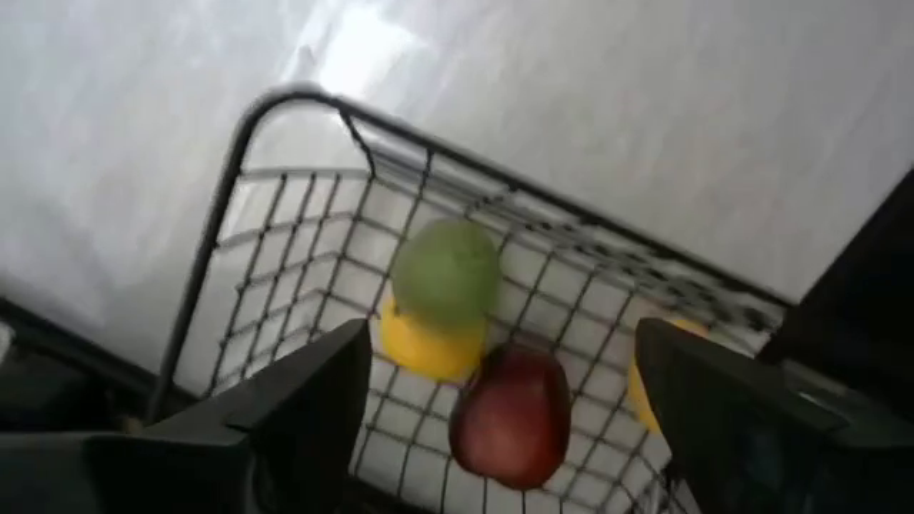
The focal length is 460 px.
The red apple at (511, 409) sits 0.129 metres from the gripper's fingertips.
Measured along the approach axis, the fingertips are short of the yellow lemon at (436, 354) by 0.089 metres.
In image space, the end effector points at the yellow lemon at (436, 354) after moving down.
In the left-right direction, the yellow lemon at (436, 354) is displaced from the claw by 0.022 metres left.
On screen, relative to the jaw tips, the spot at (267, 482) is lower.
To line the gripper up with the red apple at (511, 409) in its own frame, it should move 0.014 metres right and 0.090 metres down.
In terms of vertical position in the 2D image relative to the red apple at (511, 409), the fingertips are further up.
